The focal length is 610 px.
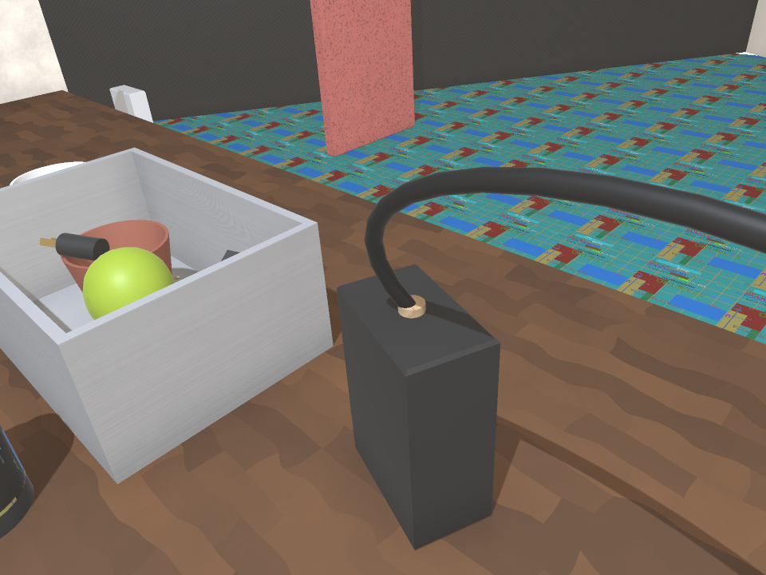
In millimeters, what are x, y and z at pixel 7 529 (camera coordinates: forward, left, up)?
(392, 239, -154)

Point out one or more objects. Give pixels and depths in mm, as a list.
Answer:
- charger (77,246): 513 mm

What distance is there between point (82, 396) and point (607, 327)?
41.6cm

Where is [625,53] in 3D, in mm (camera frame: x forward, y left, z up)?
(3773, -1488, 1439)

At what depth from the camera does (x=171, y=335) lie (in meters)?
0.412

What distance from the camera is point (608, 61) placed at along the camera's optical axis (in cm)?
377.7

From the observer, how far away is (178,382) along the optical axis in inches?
16.91

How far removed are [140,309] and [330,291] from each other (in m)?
0.247

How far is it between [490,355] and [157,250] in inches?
13.34

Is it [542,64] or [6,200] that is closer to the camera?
[6,200]

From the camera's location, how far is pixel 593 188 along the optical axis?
177 millimetres

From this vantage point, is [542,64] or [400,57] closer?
[400,57]

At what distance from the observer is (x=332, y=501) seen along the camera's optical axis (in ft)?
1.307

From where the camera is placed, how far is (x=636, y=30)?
146.27 inches

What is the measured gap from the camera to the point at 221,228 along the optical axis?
1.891 ft

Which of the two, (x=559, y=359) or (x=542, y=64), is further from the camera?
(x=542, y=64)

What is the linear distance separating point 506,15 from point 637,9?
0.823m

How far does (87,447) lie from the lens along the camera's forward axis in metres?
0.447
